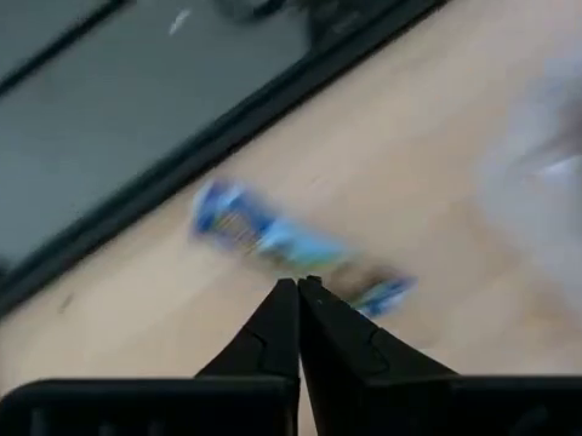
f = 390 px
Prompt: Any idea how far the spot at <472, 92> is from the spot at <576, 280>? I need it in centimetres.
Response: Just about 13.2 cm.

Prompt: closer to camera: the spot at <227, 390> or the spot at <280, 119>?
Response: The nearer one is the spot at <227, 390>.

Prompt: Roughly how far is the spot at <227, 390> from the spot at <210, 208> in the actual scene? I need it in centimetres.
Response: Estimated: 23.1 cm.

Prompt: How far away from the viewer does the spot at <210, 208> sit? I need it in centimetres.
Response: About 26.0 cm from the camera.

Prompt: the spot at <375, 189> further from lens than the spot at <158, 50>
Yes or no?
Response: No.

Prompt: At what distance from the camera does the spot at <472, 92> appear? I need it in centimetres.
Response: The camera is 27.2 cm from the spot at <472, 92>.

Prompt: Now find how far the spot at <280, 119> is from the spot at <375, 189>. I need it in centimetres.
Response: That's roughly 8.1 cm.

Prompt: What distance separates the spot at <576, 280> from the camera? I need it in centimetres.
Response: I'd estimate 23.8 cm.

